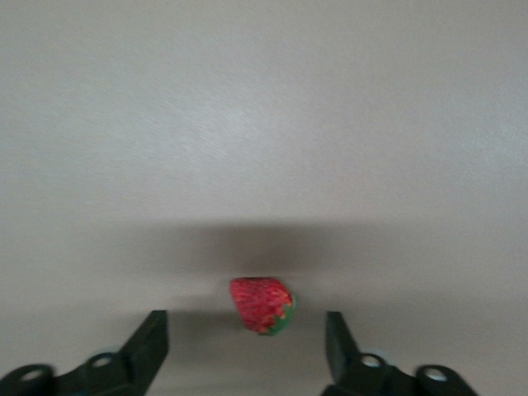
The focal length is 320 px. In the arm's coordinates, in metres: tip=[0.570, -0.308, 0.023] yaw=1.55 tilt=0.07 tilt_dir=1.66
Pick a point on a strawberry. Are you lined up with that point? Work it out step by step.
Strawberry: pixel (265, 303)
Where the gripper would land: (246, 312)
Gap right in the picture ≈ 0.010 m
Gap up in the picture ≈ 0.004 m
Picture right, in the arm's axes = (cos(yaw), sin(yaw)) = (cos(1.55), sin(1.55)) = (0.021, 1.000)
Picture up, in the arm's axes = (-sin(yaw), cos(yaw)) = (-1.000, 0.021)
Move = gap right × picture right + gap up × picture up = 0.010 × (0.021, 1.000) + 0.004 × (-1.000, 0.021) = (-0.004, 0.010) m
Target = tip + move = (0.570, -0.308) + (-0.004, 0.010) = (0.566, -0.298) m
Length of the move = √((-0.004)² + 0.010²) = 0.011 m
Lined up (within 0.02 m)? 0.011 < 0.02, so yes
